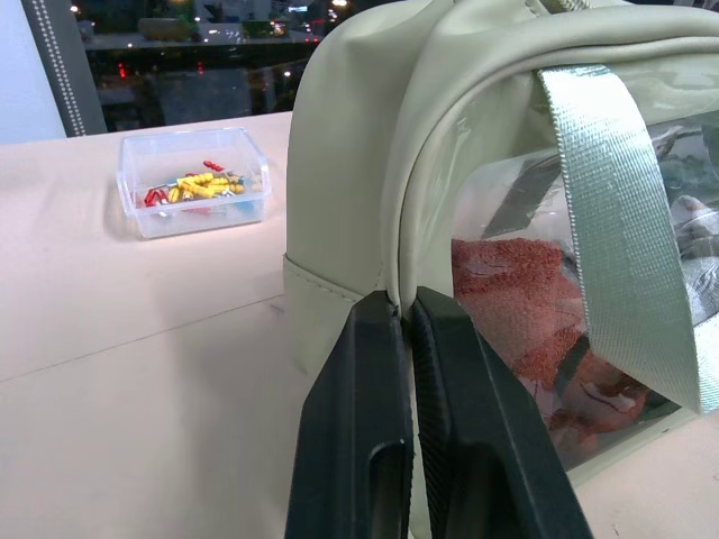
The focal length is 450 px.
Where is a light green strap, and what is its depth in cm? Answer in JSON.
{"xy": [640, 330], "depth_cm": 10.6}
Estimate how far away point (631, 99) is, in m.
0.10
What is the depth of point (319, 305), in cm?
14.7
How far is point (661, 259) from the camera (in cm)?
10.2
